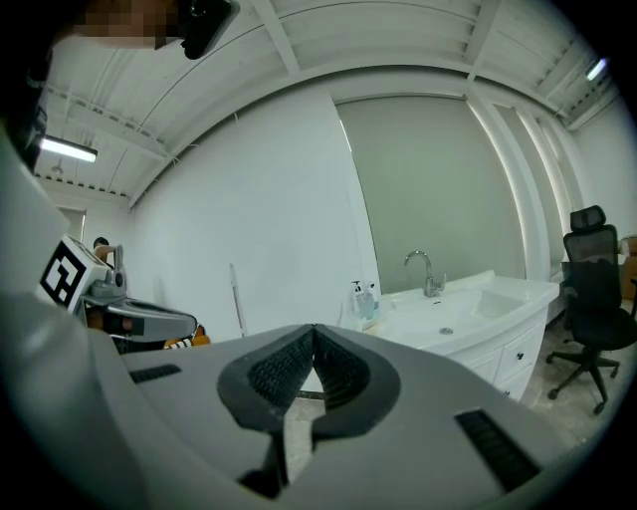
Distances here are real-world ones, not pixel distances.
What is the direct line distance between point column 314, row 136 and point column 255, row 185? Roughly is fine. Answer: 569mm.
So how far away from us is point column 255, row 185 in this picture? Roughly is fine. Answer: 1041mm.
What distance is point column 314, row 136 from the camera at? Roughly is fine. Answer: 943mm.
